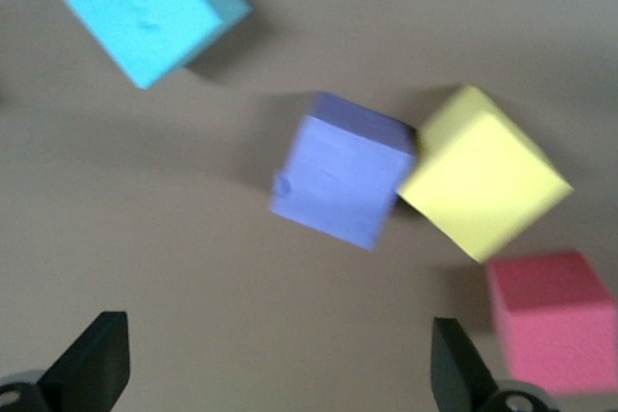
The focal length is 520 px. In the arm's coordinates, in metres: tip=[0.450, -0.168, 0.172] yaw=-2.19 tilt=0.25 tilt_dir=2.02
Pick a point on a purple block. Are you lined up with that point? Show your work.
Purple block: pixel (352, 158)
Going straight down, the gripper lands at: (321, 192)
Gap right in the picture ≈ 0.016 m
Gap up in the picture ≈ 0.020 m
Picture right, in the arm's axes = (cos(yaw), sin(yaw)) = (cos(-2.19), sin(-2.19)) = (-0.580, -0.814)
Picture up, in the arm's axes = (-sin(yaw), cos(yaw)) = (0.814, -0.580)
Move = gap right · picture right + gap up · picture up = 0.016 · (-0.580, -0.814) + 0.020 · (0.814, -0.580) = (0.007, -0.025) m
Goal = tip + move = (0.450, -0.168) + (0.007, -0.025) = (0.457, -0.193) m
Length of the move = √(0.007² + (-0.025)²) = 0.026 m
Lined up (within 0.02 m)? 0.026 ≥ 0.02, so no
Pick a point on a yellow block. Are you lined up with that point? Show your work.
Yellow block: pixel (482, 182)
Going straight down, the gripper lands at: (321, 192)
Gap right in the picture ≈ 0.085 m
Gap up in the picture ≈ 0.008 m
Picture right, in the arm's axes = (cos(yaw), sin(yaw)) = (cos(-2.19), sin(-2.19)) = (-0.580, -0.814)
Picture up, in the arm's axes = (-sin(yaw), cos(yaw)) = (0.814, -0.580)
Move = gap right · picture right + gap up · picture up = 0.085 · (-0.580, -0.814) + 0.008 · (0.814, -0.580) = (-0.043, -0.074) m
Goal = tip + move = (0.450, -0.168) + (-0.043, -0.074) = (0.407, -0.242) m
Length of the move = √((-0.043)² + (-0.074)²) = 0.086 m
Lined up (within 0.02 m)? 0.086 ≥ 0.02, so no
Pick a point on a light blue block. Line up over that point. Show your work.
Light blue block: pixel (159, 0)
Going straight down, the gripper lands at: (321, 192)
Gap right in the picture ≈ -0.080 m
Gap up in the picture ≈ 0.102 m
Picture right, in the arm's axes = (cos(yaw), sin(yaw)) = (cos(-2.19), sin(-2.19)) = (-0.580, -0.814)
Picture up, in the arm's axes = (-sin(yaw), cos(yaw)) = (0.814, -0.580)
Move = gap right · picture right + gap up · picture up = -0.080 · (-0.580, -0.814) + 0.102 · (0.814, -0.580) = (0.129, 0.006) m
Goal = tip + move = (0.450, -0.168) + (0.129, 0.006) = (0.579, -0.162) m
Length of the move = √(0.129² + 0.006²) = 0.129 m
Already lined up (within 0.02 m)? 0.129 ≥ 0.02, so no
